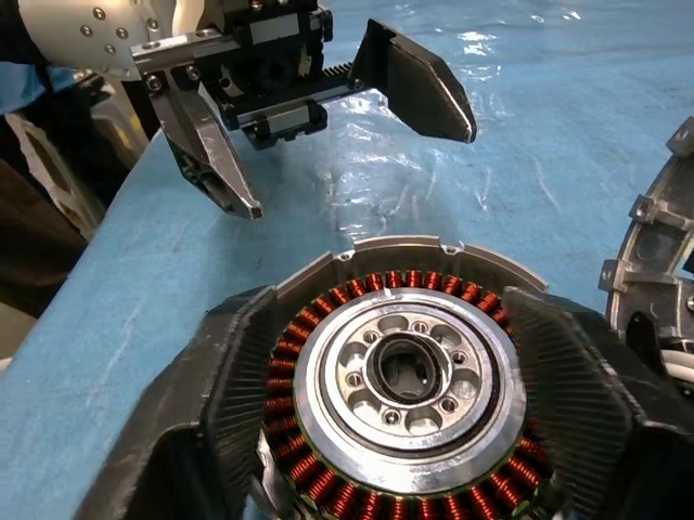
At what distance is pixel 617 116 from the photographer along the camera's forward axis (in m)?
0.278

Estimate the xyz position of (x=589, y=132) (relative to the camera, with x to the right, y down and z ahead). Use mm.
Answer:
(154, -82, 266)

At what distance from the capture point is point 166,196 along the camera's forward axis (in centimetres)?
25.0

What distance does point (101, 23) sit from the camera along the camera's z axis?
205 millimetres

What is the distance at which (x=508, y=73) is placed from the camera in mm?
348

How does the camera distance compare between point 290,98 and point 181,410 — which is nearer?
point 181,410

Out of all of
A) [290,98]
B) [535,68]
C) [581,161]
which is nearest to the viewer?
[290,98]

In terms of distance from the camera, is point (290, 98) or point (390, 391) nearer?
point (390, 391)

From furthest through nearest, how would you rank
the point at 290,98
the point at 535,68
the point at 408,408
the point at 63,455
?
the point at 535,68 > the point at 290,98 > the point at 63,455 > the point at 408,408

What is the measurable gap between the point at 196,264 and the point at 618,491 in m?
0.179

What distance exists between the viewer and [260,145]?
0.195 metres

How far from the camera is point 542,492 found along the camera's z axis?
89 mm

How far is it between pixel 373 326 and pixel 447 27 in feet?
1.437

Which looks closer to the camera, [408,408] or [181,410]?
[181,410]

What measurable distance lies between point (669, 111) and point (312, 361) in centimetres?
30.4

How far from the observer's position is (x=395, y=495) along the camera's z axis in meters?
0.092

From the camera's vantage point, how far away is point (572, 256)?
0.608 feet

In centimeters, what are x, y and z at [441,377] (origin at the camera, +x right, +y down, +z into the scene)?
(2.5, 2.9, 10.9)

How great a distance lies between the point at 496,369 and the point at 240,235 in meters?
0.145

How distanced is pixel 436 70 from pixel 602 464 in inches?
5.16

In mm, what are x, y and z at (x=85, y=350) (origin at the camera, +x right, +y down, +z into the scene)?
(-104, 35, 169)

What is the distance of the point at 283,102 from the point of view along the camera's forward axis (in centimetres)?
18.5

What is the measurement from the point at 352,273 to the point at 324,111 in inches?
3.69
